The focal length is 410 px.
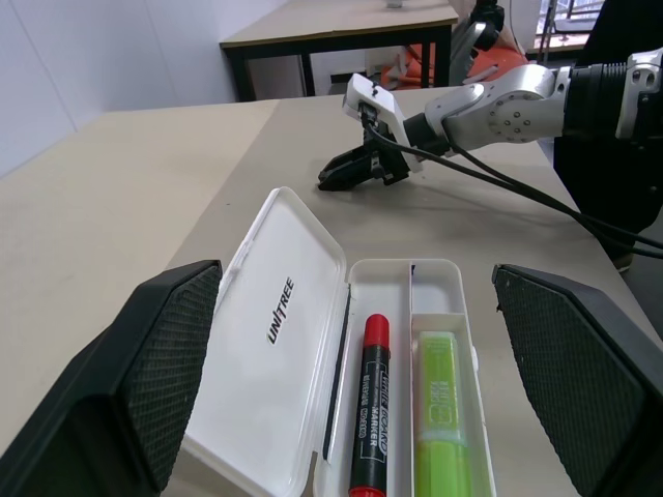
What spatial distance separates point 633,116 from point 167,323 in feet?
1.197

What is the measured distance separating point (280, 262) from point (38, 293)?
0.853ft

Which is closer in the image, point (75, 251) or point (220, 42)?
point (75, 251)

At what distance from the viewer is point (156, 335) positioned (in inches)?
2.62

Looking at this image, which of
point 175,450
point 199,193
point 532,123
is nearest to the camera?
point 175,450

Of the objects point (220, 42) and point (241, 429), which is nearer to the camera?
point (241, 429)

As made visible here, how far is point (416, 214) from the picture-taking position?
1.340 feet

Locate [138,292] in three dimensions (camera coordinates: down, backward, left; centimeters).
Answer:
(0.8, -7.4, 3.5)

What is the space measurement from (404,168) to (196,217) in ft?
0.766

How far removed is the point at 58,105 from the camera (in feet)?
2.292

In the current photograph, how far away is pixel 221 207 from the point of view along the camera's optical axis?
466mm

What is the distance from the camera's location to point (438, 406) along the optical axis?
23.7 centimetres

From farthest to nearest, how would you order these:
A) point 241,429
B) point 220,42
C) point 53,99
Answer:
point 220,42 > point 53,99 > point 241,429

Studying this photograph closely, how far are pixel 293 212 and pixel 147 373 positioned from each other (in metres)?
0.248

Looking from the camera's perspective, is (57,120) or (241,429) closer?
(241,429)

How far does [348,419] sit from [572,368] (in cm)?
18.8

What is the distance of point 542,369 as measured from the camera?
8.1 cm

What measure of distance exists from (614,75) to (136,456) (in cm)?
38.4

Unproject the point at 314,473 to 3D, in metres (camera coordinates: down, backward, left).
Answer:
(0.117, -0.212, 0.009)

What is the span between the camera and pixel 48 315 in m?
0.347

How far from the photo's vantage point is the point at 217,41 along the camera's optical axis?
47.23 inches

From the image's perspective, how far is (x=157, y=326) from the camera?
67 mm

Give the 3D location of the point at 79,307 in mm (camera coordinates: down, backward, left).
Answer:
(49, -352, 219)
